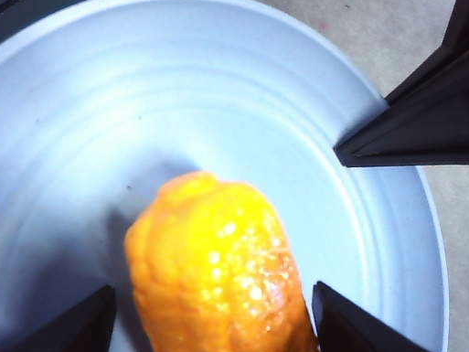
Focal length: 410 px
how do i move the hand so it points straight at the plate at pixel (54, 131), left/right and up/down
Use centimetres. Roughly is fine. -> Move 5 cm left and 4 cm up to align with the plate.
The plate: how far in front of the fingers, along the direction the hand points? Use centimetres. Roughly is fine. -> Approximately 3 cm.
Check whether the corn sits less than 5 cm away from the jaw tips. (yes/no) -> yes
